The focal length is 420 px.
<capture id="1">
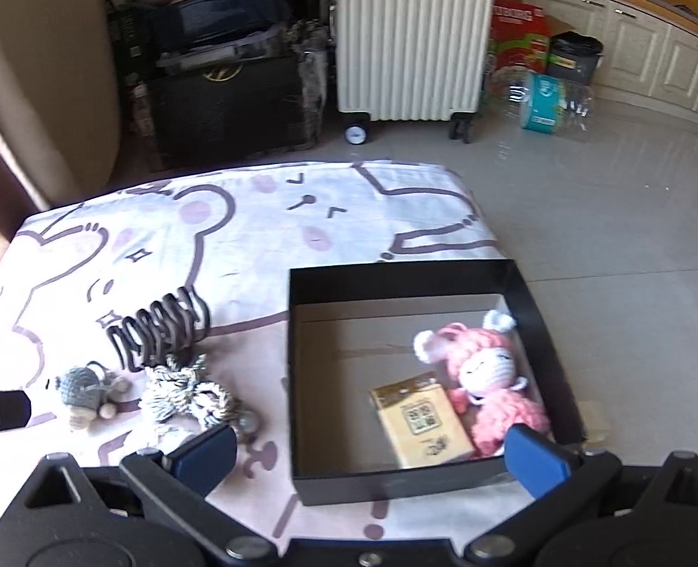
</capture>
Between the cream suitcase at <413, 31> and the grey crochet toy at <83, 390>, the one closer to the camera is the grey crochet toy.
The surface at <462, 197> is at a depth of 535mm.
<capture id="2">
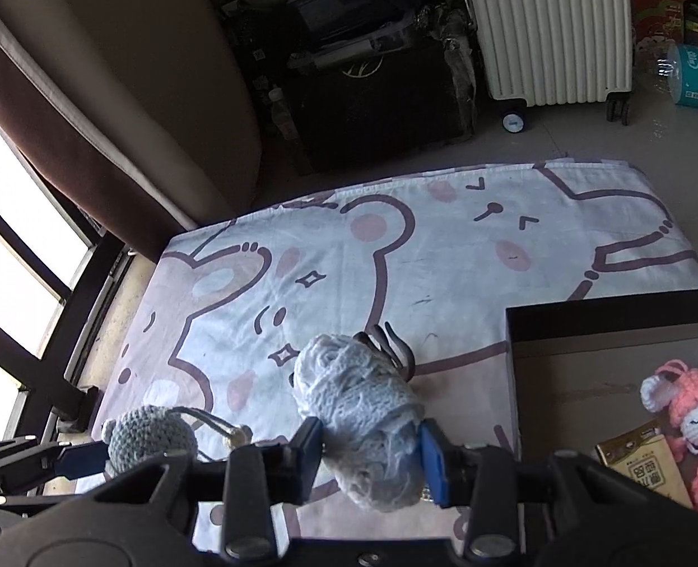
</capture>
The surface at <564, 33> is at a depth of 668mm.
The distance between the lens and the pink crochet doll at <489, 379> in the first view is 298mm.
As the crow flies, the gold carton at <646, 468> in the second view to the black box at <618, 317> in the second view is 117mm.
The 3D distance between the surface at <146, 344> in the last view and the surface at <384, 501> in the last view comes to 480mm.
